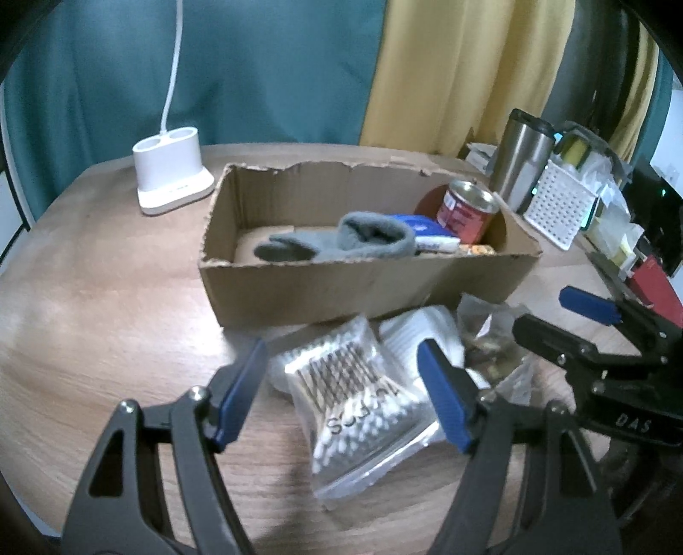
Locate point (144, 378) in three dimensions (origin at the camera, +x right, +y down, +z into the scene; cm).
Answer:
(-13.3, 6.9, 12.9)

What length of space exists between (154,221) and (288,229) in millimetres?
163

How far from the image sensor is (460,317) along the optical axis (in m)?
0.16

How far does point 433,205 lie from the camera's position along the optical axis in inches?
10.39

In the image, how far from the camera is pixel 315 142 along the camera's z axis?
45.6 cm

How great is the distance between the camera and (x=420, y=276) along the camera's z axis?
15.6 centimetres

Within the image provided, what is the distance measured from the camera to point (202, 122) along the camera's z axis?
0.37 metres

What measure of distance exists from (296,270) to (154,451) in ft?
0.34

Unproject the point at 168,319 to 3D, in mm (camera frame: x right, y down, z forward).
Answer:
(-131, 33, 164)

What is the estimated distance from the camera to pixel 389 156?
0.45 m

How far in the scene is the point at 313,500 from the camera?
0.10 meters

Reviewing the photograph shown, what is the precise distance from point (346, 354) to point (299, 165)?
0.529 ft

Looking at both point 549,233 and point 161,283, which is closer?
point 161,283

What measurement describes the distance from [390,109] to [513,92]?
0.32 m

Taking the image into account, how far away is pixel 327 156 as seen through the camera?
41.4cm

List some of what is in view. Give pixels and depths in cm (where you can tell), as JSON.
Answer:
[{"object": "brown cardboard box", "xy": [366, 273], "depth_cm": 14.3}, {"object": "grey sock", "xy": [341, 243], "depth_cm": 15.1}, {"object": "round wooden table", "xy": [106, 308]}]

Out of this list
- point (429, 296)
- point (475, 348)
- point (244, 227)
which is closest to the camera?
point (475, 348)

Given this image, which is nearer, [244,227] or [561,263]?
[244,227]
